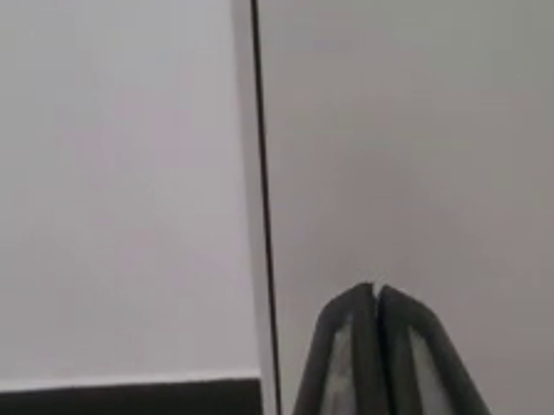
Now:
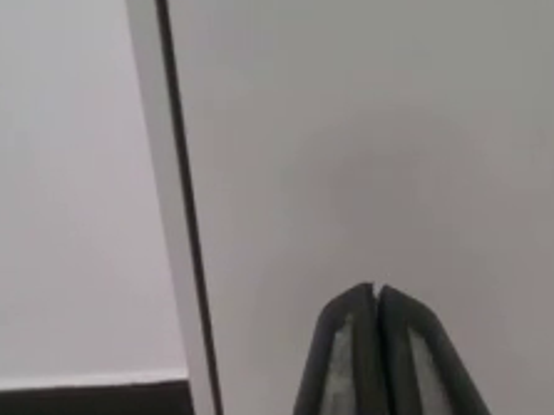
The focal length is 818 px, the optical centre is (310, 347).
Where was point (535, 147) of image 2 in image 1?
[490, 245]
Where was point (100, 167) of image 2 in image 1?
[181, 219]
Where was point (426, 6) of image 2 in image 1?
[426, 174]
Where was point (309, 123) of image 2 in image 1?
[358, 233]
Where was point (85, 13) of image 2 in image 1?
[180, 113]
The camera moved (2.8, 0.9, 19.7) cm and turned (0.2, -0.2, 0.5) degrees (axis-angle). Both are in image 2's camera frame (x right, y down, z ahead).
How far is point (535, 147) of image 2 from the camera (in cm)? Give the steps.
Same point in image 1: (490, 245)
Lens distortion: small
Corrected for the turn = (490, 245) rotated by (-0.2, 0.2, -0.5) degrees = (492, 246)
Disparity in y = 246 - 147 = 99 px
Pixels from centre = 246 - 347 = -101 px
Depth = (focal length * move down - pixels from centre * move ahead) / disparity = (818 * 0.9 - (-101) * 19.7) / 99 = (736.2 - (-1989.7)) / 99 = 2725.9 / 99 = 27.5 cm
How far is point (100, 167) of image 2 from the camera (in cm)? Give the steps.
Same point in image 1: (181, 219)
Lens distortion: small
Corrected for the turn = (181, 219) rotated by (-0.2, 0.2, -0.5) degrees = (183, 223)
Disparity in x = 183 - 100 = 83 px
Pixels from centre = 183 - 310 = -127 px
Depth = (focal length * move right - pixels from centre * move ahead) / disparity = (818 * 2.8 - (-127) * 19.7) / 83 = (2290.4 - (-2501.9)) / 83 = 4792.3 / 83 = 57.7 cm
